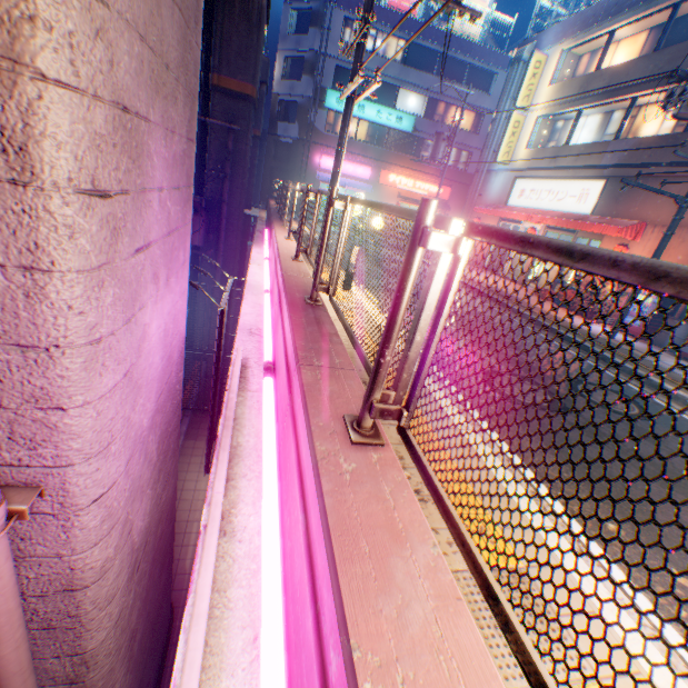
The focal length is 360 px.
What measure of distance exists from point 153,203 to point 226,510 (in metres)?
2.21

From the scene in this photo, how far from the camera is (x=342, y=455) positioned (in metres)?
1.88

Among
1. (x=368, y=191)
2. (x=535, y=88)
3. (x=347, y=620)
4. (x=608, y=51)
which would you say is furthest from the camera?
(x=368, y=191)

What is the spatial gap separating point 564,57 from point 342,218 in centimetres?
2274

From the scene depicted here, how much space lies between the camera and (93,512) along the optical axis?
94.7 inches

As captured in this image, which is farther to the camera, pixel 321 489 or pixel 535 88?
pixel 535 88

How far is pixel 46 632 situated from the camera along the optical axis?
2676 mm

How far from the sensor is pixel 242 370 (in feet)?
13.1

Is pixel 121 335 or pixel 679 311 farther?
pixel 679 311

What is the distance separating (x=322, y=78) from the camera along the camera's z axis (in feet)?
92.4

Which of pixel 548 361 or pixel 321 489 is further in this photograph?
pixel 548 361

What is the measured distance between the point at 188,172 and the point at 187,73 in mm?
823

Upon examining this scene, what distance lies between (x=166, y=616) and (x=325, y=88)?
33.6 metres

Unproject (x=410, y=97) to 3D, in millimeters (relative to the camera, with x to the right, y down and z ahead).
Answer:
(5624, -20890, 30452)

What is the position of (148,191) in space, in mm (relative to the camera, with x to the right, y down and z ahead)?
(-1334, -1035, 2418)

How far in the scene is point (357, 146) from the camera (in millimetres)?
30619

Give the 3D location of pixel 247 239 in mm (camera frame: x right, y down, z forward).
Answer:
(-7606, -8176, 27899)

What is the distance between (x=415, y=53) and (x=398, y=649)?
37782 millimetres

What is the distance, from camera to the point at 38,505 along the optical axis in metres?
2.20

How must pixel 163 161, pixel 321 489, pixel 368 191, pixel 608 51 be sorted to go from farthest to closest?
pixel 368 191 > pixel 608 51 > pixel 163 161 > pixel 321 489

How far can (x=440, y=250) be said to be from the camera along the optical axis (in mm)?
1646

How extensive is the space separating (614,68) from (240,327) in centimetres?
2014

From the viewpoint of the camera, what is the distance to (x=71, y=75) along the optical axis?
1.50 metres
